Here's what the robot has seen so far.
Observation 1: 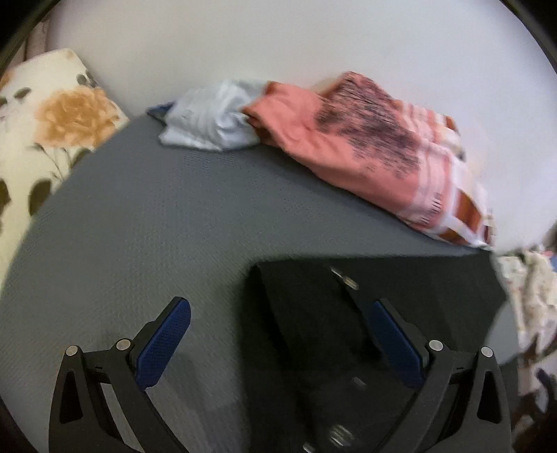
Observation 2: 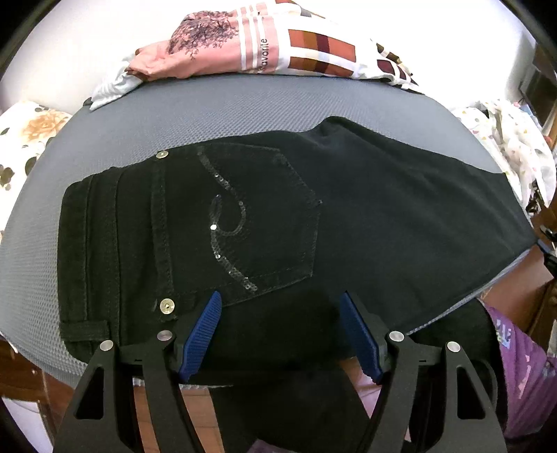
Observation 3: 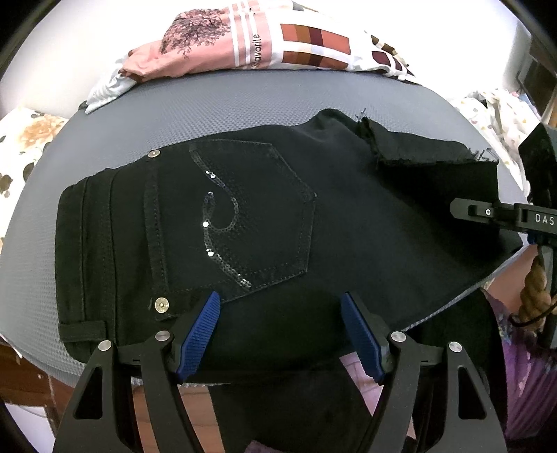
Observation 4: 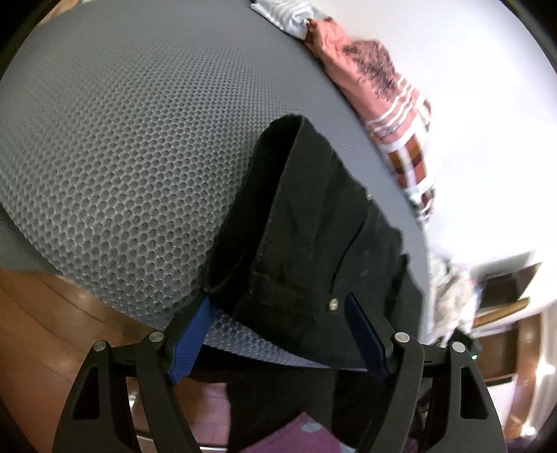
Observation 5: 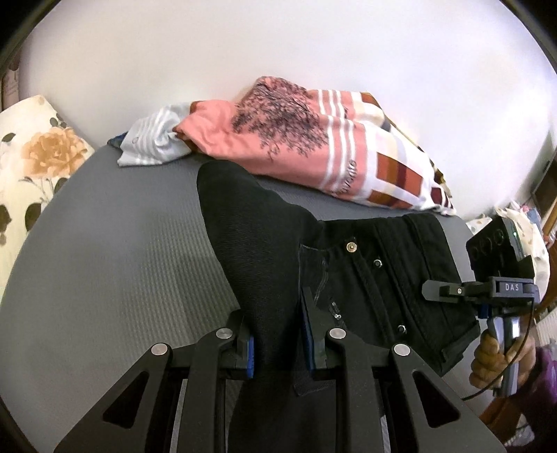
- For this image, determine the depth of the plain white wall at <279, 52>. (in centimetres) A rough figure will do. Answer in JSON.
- {"result_cm": 33}
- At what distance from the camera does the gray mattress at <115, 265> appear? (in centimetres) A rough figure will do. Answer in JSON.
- {"result_cm": 20}
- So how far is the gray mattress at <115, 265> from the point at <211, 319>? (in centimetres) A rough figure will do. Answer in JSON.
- {"result_cm": 13}
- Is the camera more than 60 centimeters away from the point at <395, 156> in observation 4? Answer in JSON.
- {"result": false}
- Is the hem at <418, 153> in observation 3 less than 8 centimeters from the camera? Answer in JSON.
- {"result": false}
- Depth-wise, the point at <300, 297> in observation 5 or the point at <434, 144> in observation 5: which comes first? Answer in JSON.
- {"result": "point at <300, 297> in observation 5"}
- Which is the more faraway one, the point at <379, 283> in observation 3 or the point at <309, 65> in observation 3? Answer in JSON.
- {"result": "point at <309, 65> in observation 3"}
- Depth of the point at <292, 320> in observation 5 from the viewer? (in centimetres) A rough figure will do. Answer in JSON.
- {"result_cm": 10}
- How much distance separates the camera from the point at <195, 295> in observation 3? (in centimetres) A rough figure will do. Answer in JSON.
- {"result_cm": 12}
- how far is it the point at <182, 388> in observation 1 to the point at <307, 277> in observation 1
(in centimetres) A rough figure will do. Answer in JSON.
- {"result_cm": 14}
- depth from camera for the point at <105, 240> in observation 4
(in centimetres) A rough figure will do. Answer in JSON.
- {"result_cm": 8}
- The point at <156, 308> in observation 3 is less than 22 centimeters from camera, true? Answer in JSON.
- {"result": true}
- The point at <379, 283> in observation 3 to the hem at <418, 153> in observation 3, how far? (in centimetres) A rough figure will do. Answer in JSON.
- {"result_cm": 16}
